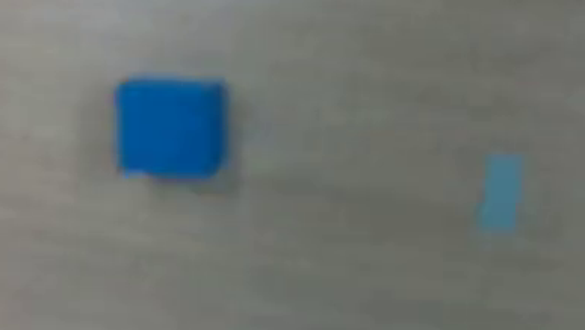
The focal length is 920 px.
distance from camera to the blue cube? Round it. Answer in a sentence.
The range from the camera to the blue cube is 25 cm.
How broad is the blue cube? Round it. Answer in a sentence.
From the image, the width of the blue cube is estimated at 3 cm.
